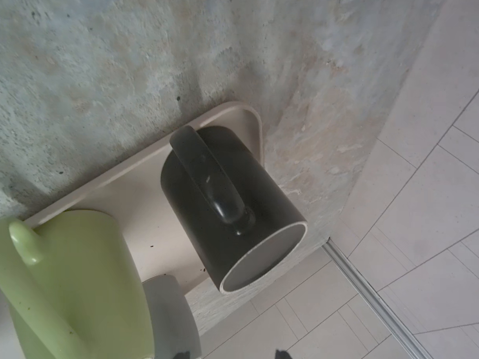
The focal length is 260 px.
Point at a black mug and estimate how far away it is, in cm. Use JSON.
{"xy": [243, 224], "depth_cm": 15.6}
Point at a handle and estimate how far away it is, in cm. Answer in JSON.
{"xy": [13, 249], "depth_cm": 13.2}
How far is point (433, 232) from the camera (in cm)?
49.5
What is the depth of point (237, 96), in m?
0.205
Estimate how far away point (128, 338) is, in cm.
16.1
